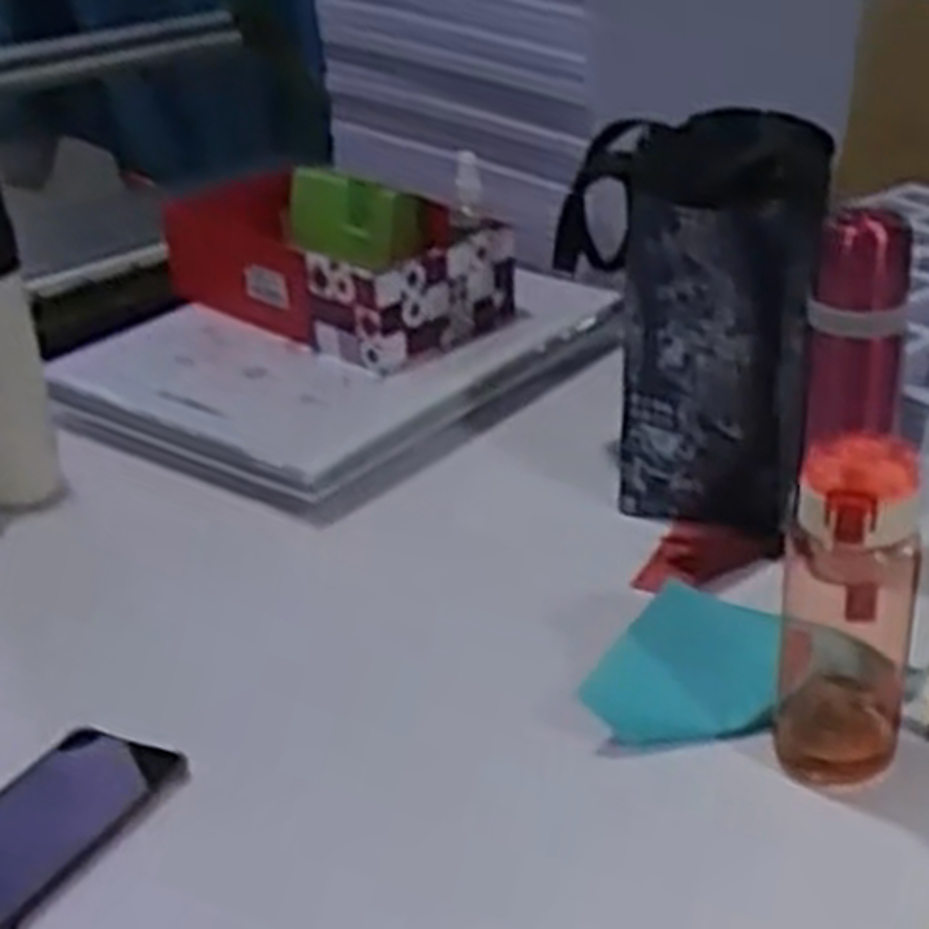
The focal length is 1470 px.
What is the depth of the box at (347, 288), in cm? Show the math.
Opposite edges: (164, 210), (512, 317)
Actual size ≈ 32.7 cm
Apparent size = √((512 − 164)² + (317 − 210)²) = 364 px
Distance = focal length × actual size / apparent size = 1470 × 32.7 / 364 = 132.1 cm
